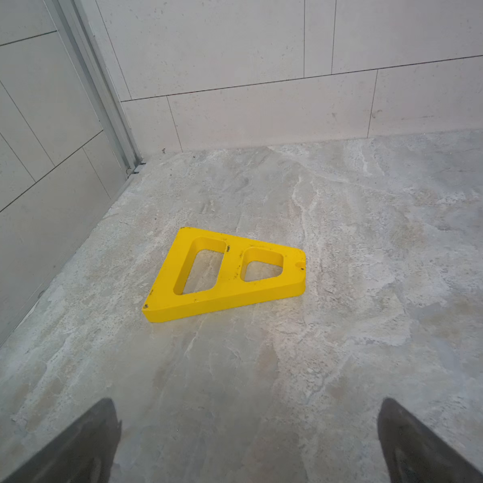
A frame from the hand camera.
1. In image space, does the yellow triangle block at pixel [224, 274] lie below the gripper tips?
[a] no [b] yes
[a]
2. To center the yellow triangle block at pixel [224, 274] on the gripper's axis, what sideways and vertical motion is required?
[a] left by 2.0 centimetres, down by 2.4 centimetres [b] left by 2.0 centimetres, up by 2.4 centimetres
[a]
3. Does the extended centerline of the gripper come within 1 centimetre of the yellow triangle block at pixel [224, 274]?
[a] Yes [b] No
[b]
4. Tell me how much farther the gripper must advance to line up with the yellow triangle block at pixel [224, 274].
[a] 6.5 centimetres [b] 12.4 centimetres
[b]
